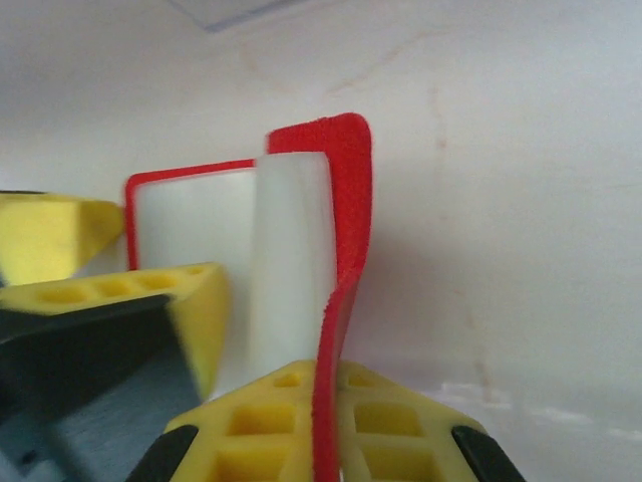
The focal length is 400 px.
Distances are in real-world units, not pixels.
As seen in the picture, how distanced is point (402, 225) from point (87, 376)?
9.8 centimetres

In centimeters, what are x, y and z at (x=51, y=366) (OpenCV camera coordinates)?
(-5.4, 2.5, 7.9)

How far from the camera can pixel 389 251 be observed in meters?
0.135

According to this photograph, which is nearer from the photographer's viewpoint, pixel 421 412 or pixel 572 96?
pixel 421 412

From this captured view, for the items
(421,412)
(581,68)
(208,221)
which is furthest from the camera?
(208,221)

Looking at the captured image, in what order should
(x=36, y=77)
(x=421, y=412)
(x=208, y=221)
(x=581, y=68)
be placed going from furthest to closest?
(x=36, y=77)
(x=208, y=221)
(x=581, y=68)
(x=421, y=412)

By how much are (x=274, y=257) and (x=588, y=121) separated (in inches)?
3.73

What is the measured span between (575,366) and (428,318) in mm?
43

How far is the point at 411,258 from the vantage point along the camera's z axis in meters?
0.132

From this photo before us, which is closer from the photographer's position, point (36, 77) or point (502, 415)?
point (502, 415)

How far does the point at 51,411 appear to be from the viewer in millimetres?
81

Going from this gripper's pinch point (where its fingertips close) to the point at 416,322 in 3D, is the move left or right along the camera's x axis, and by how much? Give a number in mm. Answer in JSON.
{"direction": "right", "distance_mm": 31}

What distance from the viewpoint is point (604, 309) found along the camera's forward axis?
0.354ft

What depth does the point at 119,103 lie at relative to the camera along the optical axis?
0.193 metres

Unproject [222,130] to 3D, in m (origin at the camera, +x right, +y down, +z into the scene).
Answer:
(-0.040, -0.046, 0.164)

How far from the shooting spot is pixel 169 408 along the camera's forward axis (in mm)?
102

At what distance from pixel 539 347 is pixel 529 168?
0.053m

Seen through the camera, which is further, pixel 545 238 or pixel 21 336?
pixel 545 238

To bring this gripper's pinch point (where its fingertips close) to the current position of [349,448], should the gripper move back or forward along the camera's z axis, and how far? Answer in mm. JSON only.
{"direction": "back", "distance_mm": 35}

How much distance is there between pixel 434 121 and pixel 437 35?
0.026m

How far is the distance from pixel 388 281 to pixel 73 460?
9.9 centimetres

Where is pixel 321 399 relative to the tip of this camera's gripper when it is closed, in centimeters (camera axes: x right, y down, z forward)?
(-0.1, -0.6, -2.5)

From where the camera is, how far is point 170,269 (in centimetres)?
11.7

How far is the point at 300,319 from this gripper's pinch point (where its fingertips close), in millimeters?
22

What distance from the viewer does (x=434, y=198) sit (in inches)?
4.99

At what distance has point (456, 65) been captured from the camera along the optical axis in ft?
0.395

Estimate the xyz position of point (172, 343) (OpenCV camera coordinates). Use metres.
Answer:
(-0.037, 0.026, 0.099)
